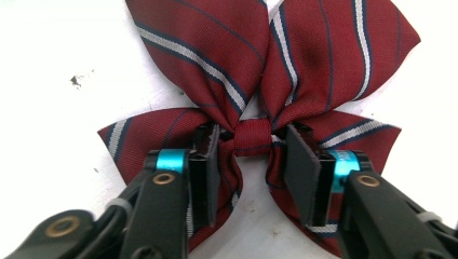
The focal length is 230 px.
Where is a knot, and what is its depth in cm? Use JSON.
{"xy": [253, 128], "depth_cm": 9.0}
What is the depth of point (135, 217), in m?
0.052
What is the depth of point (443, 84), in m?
0.116
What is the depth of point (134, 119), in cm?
8.9
